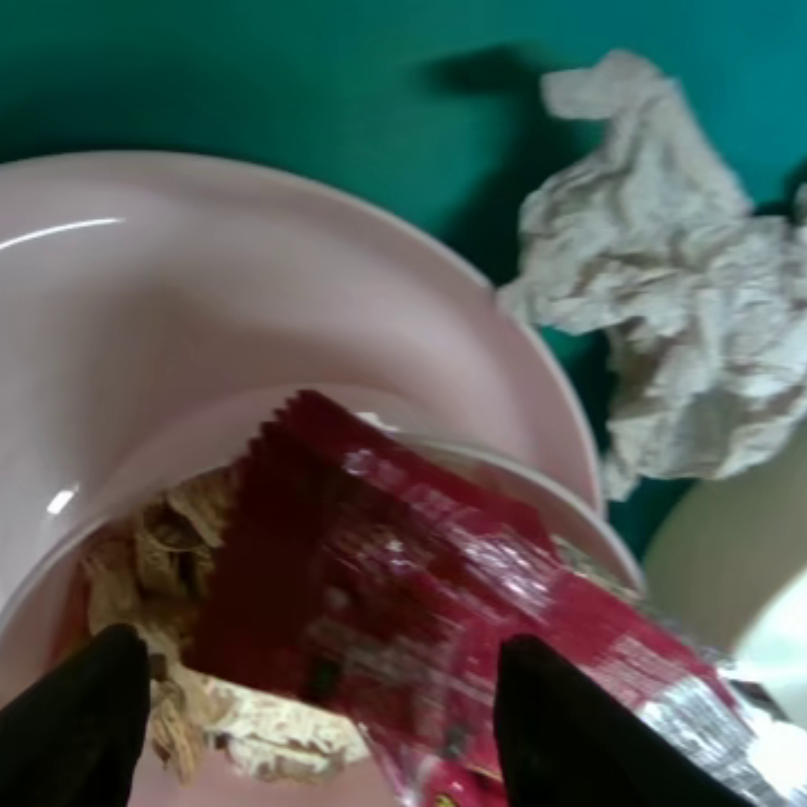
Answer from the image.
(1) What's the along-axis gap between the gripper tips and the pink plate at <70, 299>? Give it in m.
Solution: 0.055 m.
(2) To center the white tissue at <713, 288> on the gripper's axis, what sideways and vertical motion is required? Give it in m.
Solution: Right by 0.069 m, up by 0.035 m.
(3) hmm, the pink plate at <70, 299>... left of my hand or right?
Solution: Left.
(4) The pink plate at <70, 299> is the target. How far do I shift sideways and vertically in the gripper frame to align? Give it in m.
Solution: Left by 0.045 m, up by 0.032 m.
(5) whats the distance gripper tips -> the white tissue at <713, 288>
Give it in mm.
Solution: 93 mm.
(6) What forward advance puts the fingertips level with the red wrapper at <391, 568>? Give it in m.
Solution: 0.006 m.
